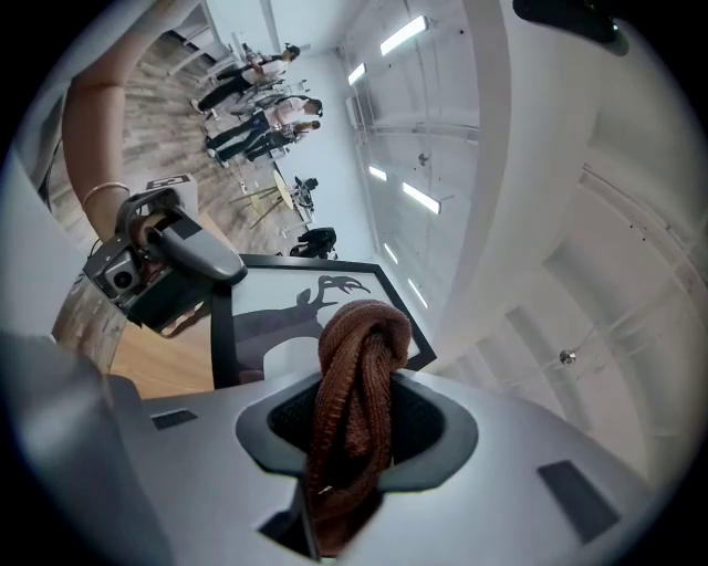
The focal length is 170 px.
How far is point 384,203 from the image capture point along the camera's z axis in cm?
646.4

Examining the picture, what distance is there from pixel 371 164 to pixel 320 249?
195.81 inches

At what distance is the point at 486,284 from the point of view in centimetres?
149.6

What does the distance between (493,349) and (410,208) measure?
4.689m

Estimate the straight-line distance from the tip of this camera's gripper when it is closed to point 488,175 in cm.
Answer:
124.1

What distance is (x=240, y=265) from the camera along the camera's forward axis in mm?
119

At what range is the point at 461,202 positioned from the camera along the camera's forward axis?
284.9 cm

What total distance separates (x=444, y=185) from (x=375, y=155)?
344.5cm

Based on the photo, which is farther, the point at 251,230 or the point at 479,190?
the point at 251,230

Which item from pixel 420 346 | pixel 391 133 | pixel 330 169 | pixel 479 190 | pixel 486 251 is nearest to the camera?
pixel 420 346

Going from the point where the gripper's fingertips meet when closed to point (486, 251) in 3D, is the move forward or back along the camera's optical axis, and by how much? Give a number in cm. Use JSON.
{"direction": "forward", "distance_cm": 97.8}

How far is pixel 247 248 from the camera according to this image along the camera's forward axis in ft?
7.427

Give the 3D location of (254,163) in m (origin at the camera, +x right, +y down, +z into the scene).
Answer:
(-2.700, -3.220, 3.349)

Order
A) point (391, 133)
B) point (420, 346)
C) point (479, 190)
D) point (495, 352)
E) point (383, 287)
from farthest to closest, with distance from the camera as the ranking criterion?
point (391, 133), point (495, 352), point (479, 190), point (383, 287), point (420, 346)

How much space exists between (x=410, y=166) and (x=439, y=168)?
1.244 m

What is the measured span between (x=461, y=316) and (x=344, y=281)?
7.349 ft

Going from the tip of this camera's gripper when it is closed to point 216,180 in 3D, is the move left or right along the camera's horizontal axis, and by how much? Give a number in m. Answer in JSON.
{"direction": "left", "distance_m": 2.110}

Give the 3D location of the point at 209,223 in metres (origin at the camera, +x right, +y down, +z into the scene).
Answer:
(-0.607, -0.257, 0.524)

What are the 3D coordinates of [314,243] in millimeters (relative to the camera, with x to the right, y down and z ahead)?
(-771, -751, 2813)

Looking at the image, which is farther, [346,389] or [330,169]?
[330,169]

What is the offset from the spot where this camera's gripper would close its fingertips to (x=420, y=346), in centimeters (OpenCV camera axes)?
(8.0, 1.7, 7.8)

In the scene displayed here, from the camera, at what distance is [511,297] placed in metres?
2.144

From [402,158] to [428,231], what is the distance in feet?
7.528

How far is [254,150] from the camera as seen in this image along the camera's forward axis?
9.493 feet

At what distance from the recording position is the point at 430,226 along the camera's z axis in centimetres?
438.0

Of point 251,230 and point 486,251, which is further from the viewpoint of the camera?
point 251,230

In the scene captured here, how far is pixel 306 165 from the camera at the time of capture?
17.314ft
